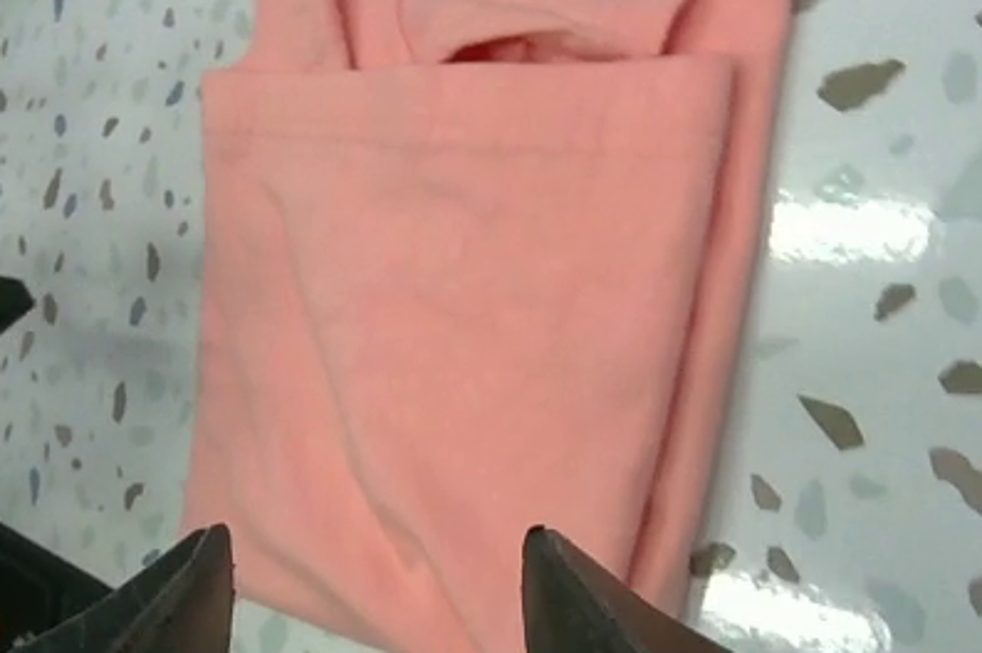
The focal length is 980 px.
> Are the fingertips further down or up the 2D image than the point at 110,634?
The fingertips are further up in the 2D image.
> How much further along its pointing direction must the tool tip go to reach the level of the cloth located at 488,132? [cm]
Roughly 16.5 cm ahead of the tips.
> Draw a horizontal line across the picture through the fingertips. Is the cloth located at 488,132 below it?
No.
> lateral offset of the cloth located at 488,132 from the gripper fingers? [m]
Something like 0.032 m right.
